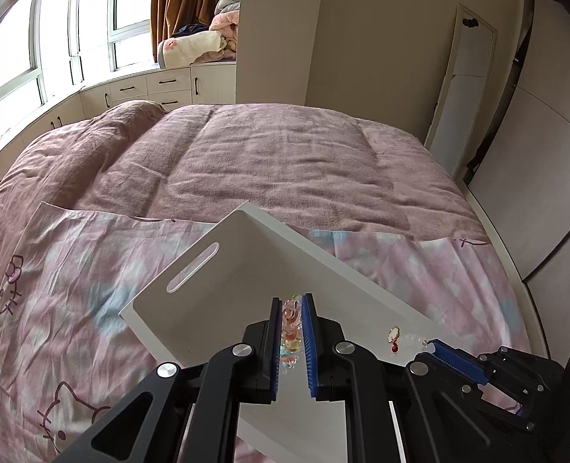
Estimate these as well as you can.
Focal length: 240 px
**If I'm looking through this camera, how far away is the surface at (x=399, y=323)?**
8.2 in

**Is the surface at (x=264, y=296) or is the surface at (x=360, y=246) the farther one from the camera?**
the surface at (x=360, y=246)

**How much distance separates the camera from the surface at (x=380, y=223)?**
16.1 in

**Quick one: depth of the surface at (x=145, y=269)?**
11.7 in

